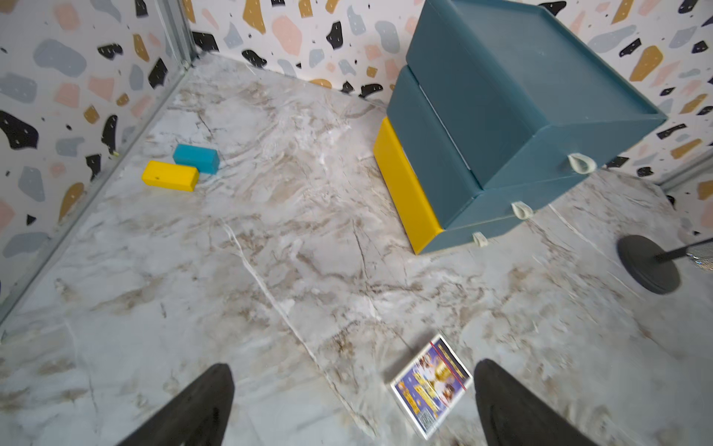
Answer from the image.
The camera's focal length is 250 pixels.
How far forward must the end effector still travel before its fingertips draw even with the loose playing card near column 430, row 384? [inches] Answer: Approx. 4.5 in.
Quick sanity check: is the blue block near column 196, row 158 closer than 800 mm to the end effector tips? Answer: Yes.
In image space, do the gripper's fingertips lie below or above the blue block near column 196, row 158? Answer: Below.
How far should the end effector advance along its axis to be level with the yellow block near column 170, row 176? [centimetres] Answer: Approx. 26.2 cm.
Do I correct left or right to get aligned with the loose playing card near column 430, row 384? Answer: Right.
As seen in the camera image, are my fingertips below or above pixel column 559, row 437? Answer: Above.
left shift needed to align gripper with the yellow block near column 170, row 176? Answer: Yes.
